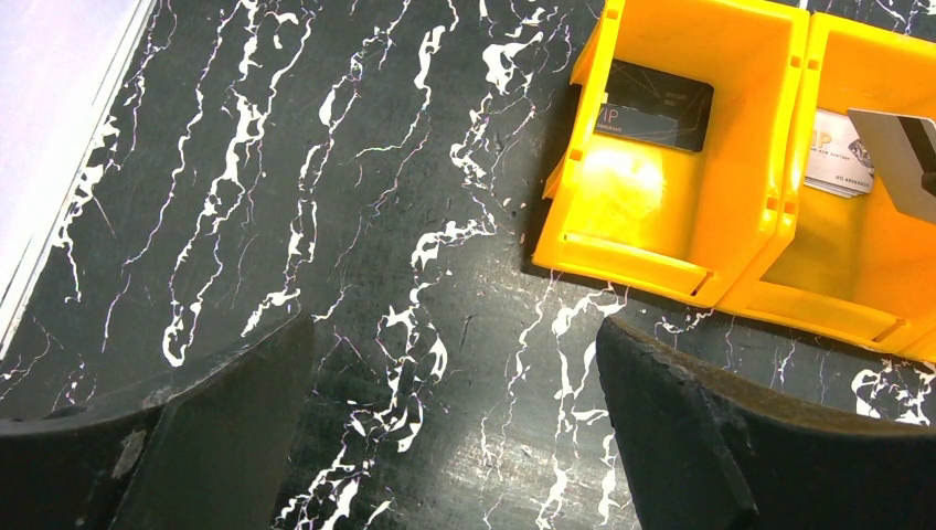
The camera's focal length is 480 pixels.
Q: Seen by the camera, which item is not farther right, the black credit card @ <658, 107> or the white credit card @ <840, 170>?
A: the black credit card
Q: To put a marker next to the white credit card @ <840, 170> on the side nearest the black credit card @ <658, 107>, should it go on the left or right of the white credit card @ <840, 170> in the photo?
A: left
